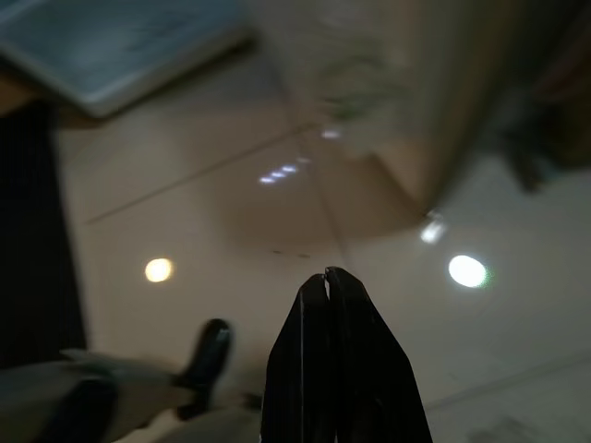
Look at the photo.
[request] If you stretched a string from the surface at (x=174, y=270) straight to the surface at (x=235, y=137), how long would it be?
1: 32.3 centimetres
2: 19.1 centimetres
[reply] 1
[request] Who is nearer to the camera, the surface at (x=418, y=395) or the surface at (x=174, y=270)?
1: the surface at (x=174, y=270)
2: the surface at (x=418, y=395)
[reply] 2
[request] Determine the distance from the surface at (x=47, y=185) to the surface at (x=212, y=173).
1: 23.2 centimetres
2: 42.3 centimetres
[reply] 2
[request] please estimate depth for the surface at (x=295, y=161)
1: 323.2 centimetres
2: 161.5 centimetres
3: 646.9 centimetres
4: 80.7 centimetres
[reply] 4
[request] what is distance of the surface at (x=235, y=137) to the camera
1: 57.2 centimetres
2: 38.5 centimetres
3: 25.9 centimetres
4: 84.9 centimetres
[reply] 4
